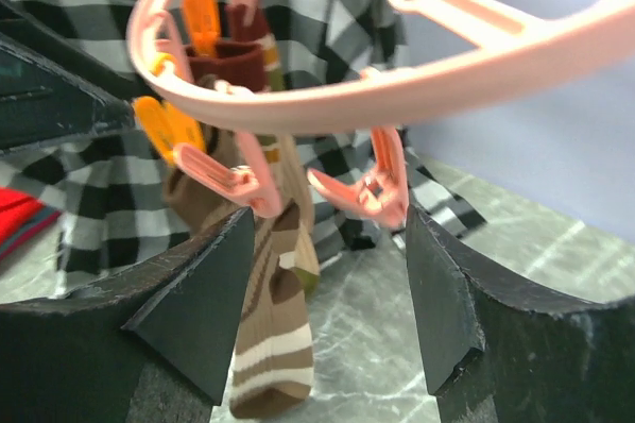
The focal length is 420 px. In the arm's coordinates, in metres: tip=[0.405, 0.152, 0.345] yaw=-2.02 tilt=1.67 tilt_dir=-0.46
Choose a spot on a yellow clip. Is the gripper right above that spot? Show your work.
Yellow clip: pixel (201, 9)
Spot straight below the gripper: below the picture
Error right in the picture ≈ -0.102 m
Error up in the picture ≈ 0.207 m
Picture right, in the arm's axes = (cos(yaw), sin(yaw)) = (cos(-2.02), sin(-2.02)) = (-0.434, -0.901)
Picture up, in the arm's axes = (-sin(yaw), cos(yaw)) = (0.901, -0.434)
Move = error right * picture right + error up * picture up = -0.102 * (-0.434, -0.901) + 0.207 * (0.901, -0.434) = (0.231, 0.002) m
Goal = tip + move = (0.405, 0.152) + (0.231, 0.002) = (0.636, 0.154) m
Length of the move = sqrt(0.231^2 + 0.002^2) = 0.231 m
Lined up (within 0.02 m)? 0.231 >= 0.02, so no
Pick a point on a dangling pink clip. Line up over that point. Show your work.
Dangling pink clip: pixel (247, 186)
Spot straight below the gripper: below the picture
Error right in the picture ≈ -0.041 m
Error up in the picture ≈ 0.038 m
Picture right, in the arm's axes = (cos(yaw), sin(yaw)) = (cos(-2.02), sin(-2.02)) = (-0.434, -0.901)
Picture up, in the arm's axes = (-sin(yaw), cos(yaw)) = (0.901, -0.434)
Move = error right * picture right + error up * picture up = -0.041 * (-0.434, -0.901) + 0.038 * (0.901, -0.434) = (0.052, 0.020) m
Goal = tip + move = (0.405, 0.152) + (0.052, 0.020) = (0.457, 0.172) m
Length of the move = sqrt(0.052^2 + 0.020^2) = 0.056 m
Lined up already (within 0.02 m)? 0.056 >= 0.02, so no
